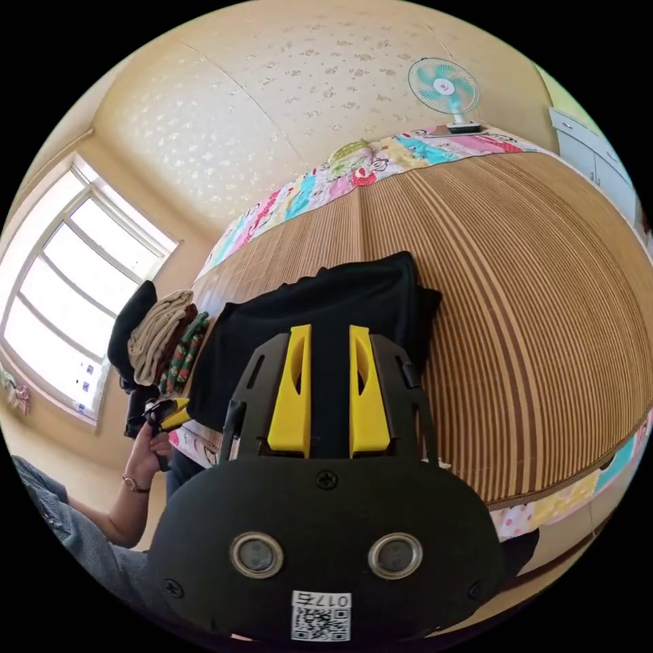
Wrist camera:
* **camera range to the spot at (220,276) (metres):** 0.87
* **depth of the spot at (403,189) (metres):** 0.46
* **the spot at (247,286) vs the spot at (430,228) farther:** spot at (247,286)
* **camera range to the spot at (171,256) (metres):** 1.40
